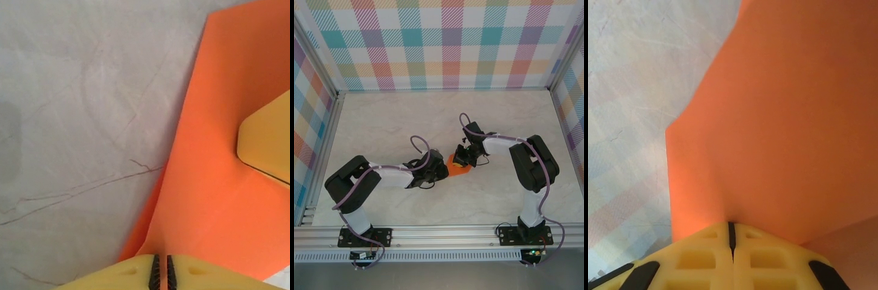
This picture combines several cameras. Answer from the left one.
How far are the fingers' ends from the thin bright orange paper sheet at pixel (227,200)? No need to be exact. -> Approximately 4 cm
